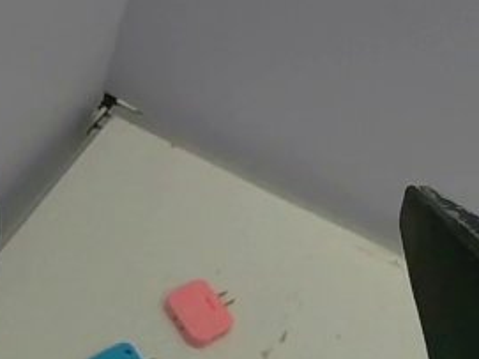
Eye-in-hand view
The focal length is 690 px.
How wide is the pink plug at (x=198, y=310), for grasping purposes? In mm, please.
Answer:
65 millimeters
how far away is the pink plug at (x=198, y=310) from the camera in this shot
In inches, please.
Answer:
28.3 inches
